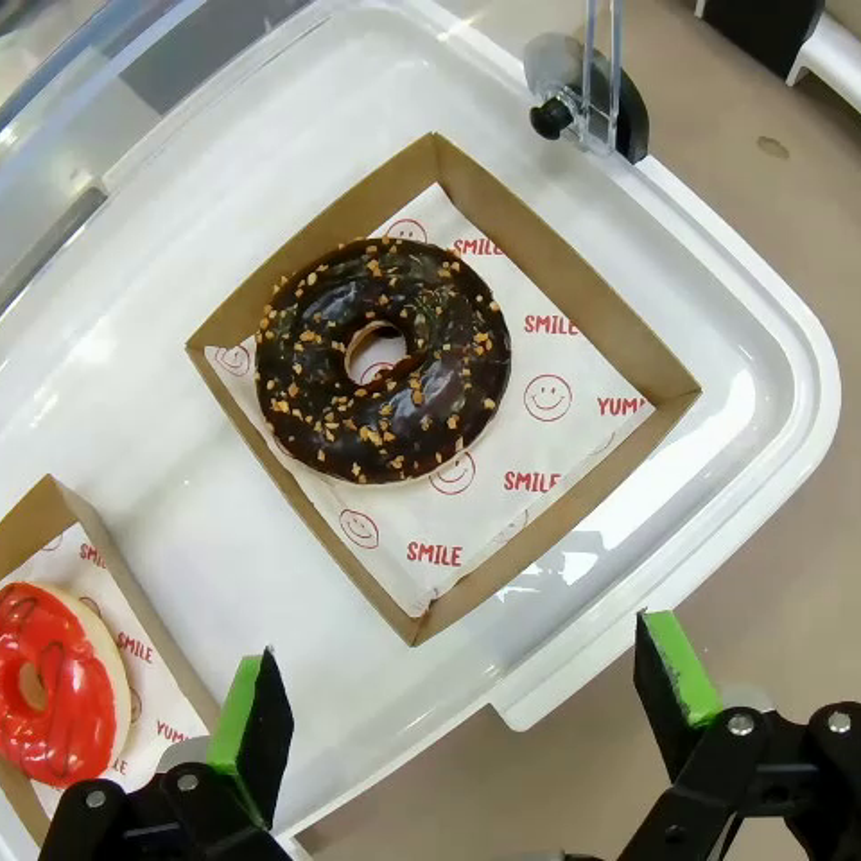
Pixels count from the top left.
In a list sorted by decreasing x-coordinate, would an object exactly at the image centre come before or after the red-glazed donut located at (63,743)?
before
Placing a thin print of this photo face down on a lightbox and looking down through the paper, which side would the red-glazed donut located at (63,743) appear on: right or left?
right
A hand reaching in from which edge of the photo is less likely to knock the cardboard box located at (621,336), left or right?
left
Say someone nudges the white tray located at (79,390) straight away from the middle of the picture. Would it slide left or right?
left
